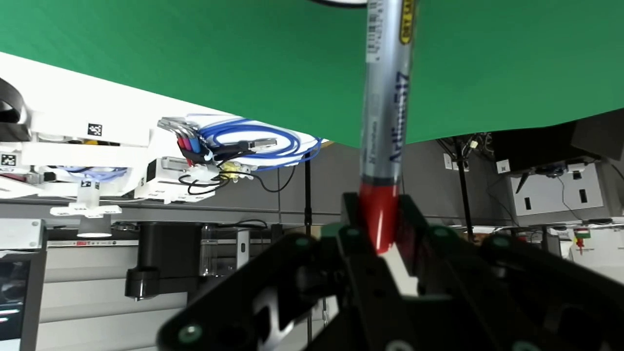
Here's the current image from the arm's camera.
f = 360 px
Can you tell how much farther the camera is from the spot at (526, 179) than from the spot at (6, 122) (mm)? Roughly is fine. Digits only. 1865
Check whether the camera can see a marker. yes
